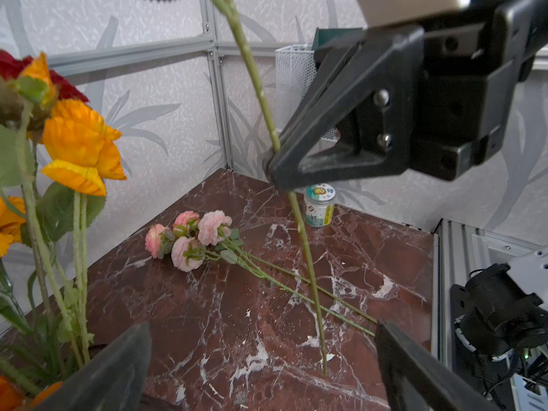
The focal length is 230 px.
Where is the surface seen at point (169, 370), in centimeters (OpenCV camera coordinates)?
(-17.7, 26.0, 38.0)

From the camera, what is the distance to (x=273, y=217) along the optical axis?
0.671 metres

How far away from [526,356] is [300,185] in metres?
0.534

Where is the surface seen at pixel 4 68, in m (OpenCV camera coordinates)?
(-0.184, -0.087, 0.147)

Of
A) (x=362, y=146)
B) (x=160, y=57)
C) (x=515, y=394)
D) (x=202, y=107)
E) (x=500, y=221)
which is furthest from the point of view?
(x=202, y=107)

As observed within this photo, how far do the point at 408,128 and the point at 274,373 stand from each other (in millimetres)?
400

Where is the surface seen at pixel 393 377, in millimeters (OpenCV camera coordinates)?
(43, 58, 85)

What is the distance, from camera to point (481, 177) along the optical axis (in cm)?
57.1

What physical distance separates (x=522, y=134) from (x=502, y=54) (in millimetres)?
590

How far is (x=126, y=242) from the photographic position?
1.945ft

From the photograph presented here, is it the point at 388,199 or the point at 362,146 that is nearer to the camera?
the point at 362,146

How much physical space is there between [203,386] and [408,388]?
0.389 m

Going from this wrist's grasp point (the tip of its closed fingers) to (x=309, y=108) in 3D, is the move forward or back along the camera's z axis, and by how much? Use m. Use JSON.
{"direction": "forward", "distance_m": 0.028}

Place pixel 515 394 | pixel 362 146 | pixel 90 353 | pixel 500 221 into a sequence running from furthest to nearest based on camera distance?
pixel 500 221 → pixel 515 394 → pixel 90 353 → pixel 362 146

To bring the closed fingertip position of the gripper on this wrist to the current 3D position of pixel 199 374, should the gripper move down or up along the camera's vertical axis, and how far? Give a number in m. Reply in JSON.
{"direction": "down", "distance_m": 0.213}

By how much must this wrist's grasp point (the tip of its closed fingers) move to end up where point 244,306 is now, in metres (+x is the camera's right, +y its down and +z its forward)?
(-0.056, 0.142, 0.372)

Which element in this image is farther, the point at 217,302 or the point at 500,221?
the point at 500,221

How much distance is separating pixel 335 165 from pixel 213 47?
0.733 metres

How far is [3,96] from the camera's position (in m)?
0.154

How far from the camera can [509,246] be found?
23.27 inches

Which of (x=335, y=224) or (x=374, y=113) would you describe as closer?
(x=374, y=113)

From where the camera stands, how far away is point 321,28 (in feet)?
1.750

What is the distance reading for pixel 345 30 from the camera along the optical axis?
51.1 cm

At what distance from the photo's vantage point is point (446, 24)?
0.107 m

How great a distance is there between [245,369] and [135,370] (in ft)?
1.187

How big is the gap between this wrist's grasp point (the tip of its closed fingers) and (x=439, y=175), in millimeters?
116

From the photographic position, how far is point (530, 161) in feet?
1.689
